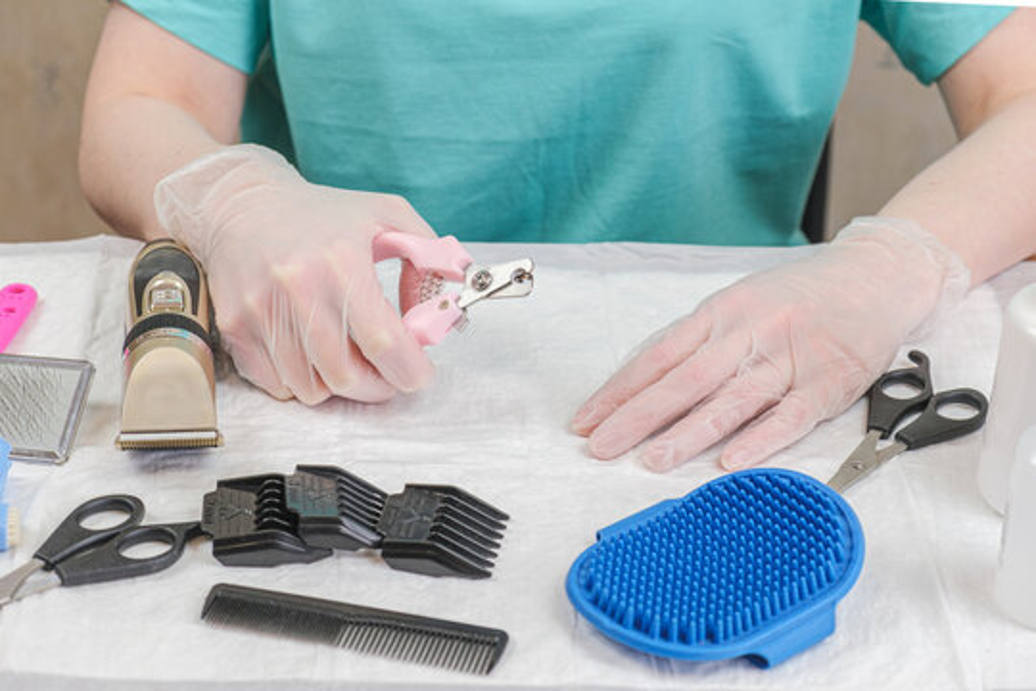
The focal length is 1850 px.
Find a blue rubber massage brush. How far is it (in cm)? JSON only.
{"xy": [724, 569], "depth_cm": 80.9}
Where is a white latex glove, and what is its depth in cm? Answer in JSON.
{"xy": [776, 348], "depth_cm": 99.0}
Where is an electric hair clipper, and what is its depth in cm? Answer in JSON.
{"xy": [167, 354], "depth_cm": 92.3}
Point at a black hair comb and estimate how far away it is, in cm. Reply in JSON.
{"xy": [359, 626], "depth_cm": 82.0}
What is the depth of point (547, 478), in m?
0.93
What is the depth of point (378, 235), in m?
0.99
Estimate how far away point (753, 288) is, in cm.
101.2
